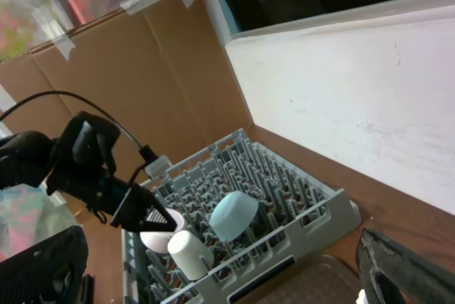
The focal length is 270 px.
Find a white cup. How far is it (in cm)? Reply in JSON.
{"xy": [188, 248], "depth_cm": 54.5}
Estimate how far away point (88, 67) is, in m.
0.91
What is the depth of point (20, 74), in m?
0.86
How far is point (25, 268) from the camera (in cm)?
7.0
